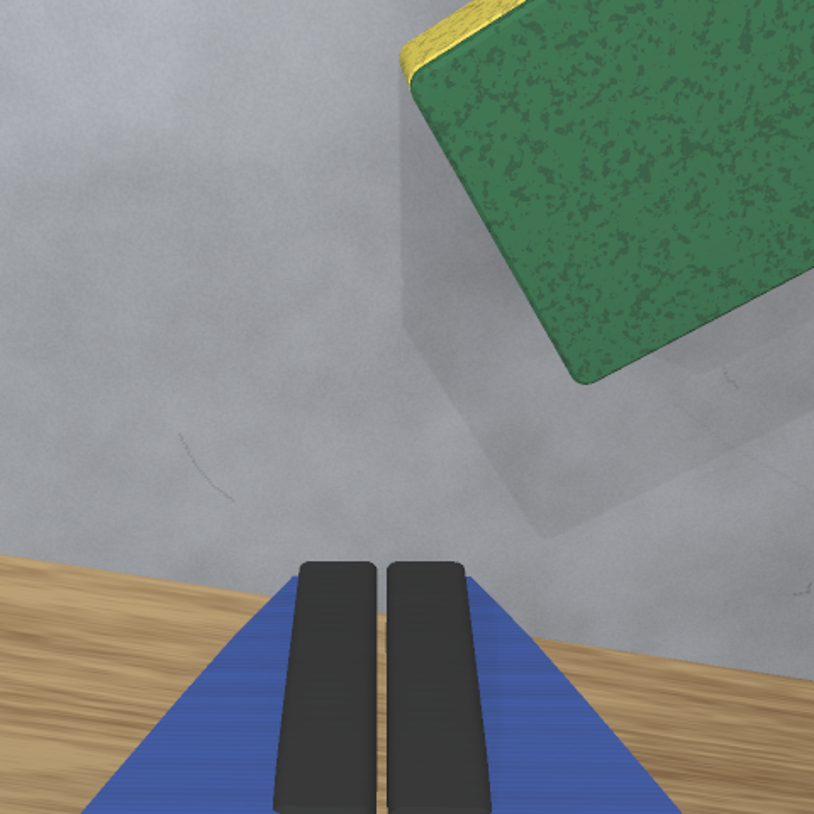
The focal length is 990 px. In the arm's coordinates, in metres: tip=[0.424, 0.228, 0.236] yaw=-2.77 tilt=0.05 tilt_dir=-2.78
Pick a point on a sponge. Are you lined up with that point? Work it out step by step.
Sponge: pixel (721, 141)
Where the gripper would land: (352, 207)
Gap right in the picture ≈ 0.067 m
Gap up in the picture ≈ 0.023 m
Picture right, in the arm's axes = (cos(yaw), sin(yaw)) = (cos(-2.77), sin(-2.77)) = (-0.932, -0.363)
Picture up, in the arm's axes = (-sin(yaw), cos(yaw)) = (0.363, -0.932)
Move = gap right * picture right + gap up * picture up = 0.067 * (-0.932, -0.363) + 0.023 * (0.363, -0.932) = (-0.054, -0.046) m
New position = tip + move = (0.424, 0.228) + (-0.054, -0.046) = (0.370, 0.182) m
Length of the move = sqrt((-0.054)^2 + (-0.046)^2) = 0.071 m
Lined up (within 0.02 m)? 0.071 >= 0.02, so no
